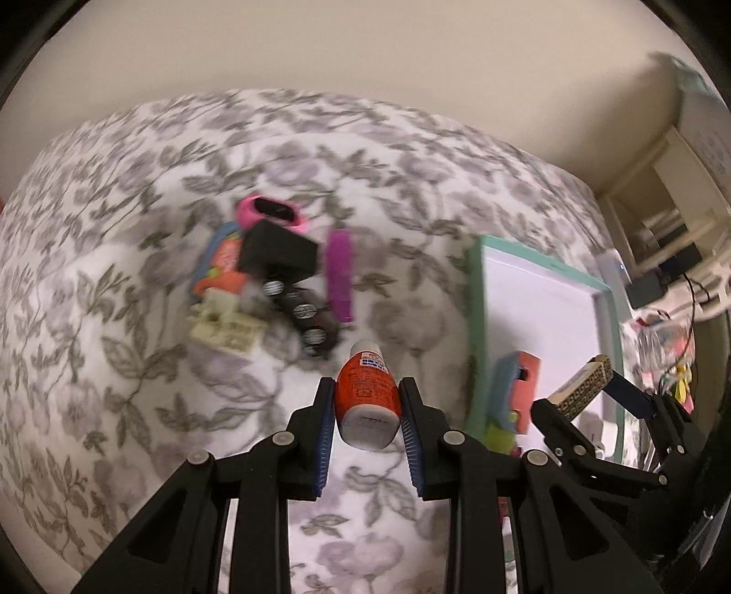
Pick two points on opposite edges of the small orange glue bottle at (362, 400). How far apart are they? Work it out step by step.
True span ≈ 2.5 cm
Edge pixels: (334, 400), (400, 400)
Apparent span = 400 − 334 = 66 px
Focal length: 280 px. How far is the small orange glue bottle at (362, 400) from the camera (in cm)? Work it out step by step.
Depth = focal length × true span ÷ apparent span = 280 × 2.5 ÷ 66 = 10.6 cm
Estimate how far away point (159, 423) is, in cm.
16.0
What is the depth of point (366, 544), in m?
0.160
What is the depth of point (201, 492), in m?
0.051
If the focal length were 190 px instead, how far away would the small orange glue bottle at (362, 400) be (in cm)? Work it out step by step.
Depth = focal length × true span ÷ apparent span = 190 × 2.5 ÷ 66 = 7.2 cm
